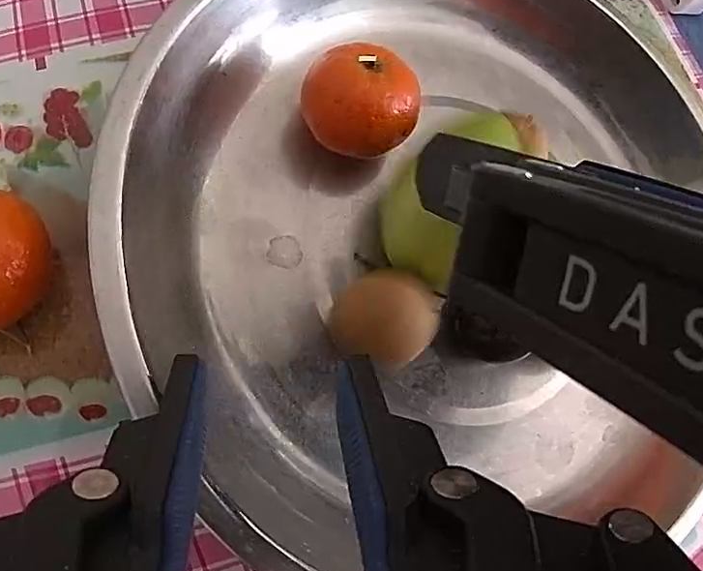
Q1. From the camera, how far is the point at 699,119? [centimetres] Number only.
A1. 21.0

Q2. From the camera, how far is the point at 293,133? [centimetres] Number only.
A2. 18.5

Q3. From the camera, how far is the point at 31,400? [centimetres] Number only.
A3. 14.3

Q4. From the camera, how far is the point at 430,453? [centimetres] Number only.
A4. 9.5

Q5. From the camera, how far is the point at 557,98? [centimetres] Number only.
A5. 22.6

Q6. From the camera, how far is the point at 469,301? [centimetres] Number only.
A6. 7.4

